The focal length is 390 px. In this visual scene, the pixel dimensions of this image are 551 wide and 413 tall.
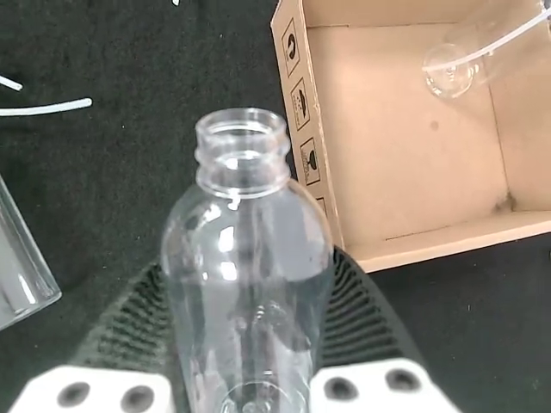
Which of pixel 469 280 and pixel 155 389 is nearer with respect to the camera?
pixel 155 389

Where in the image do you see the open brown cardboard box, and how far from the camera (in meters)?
(405,188), 0.239 meters

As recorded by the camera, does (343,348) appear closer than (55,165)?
Yes

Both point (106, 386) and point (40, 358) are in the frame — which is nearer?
point (106, 386)

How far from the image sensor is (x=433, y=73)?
0.812 feet

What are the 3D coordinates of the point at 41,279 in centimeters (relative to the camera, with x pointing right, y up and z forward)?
(-11.6, -3.8, 19.9)

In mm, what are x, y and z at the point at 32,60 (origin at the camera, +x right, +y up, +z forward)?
(-124, 74, 204)

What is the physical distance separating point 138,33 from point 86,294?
14.3 cm

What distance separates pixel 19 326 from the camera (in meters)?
0.20

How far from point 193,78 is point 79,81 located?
0.06m

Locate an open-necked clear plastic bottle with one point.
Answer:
[245, 224]

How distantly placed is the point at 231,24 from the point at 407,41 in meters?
0.11

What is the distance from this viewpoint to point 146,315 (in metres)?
0.10

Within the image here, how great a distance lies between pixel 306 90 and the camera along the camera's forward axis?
0.19 metres

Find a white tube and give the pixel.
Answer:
(504, 39)

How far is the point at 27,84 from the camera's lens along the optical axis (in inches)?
8.00

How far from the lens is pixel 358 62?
0.782 feet

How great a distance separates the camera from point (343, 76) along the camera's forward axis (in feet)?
0.77

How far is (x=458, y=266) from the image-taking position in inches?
9.72

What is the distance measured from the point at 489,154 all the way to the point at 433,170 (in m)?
0.04
